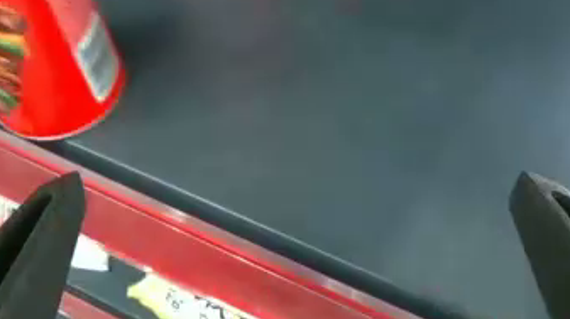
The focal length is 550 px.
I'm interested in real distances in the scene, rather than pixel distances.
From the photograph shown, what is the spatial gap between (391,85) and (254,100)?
65 millimetres

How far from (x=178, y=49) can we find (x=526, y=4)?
0.593 feet

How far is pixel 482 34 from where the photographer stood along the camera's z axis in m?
0.290

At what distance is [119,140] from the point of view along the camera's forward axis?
0.253 metres

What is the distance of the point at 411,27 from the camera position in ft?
0.964

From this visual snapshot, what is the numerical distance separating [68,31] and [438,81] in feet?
0.548

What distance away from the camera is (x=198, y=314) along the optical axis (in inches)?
23.66

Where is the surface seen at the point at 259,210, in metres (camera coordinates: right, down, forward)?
(-0.011, 0.021, 0.233)

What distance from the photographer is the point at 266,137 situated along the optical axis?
0.255 m

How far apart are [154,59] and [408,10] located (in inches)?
5.23

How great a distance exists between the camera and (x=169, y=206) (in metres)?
0.234

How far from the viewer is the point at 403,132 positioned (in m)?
0.257

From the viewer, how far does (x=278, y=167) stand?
24.6 cm

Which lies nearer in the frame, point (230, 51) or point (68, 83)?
point (68, 83)

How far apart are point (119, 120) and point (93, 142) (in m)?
0.017

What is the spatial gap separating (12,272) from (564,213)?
9.8cm

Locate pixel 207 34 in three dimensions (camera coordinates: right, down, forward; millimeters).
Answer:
(-40, -64, 293)

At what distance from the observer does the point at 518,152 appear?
250 mm

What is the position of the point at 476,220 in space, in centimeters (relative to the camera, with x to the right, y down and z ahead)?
(7.8, 2.5, 23.1)

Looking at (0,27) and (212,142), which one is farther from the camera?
(212,142)
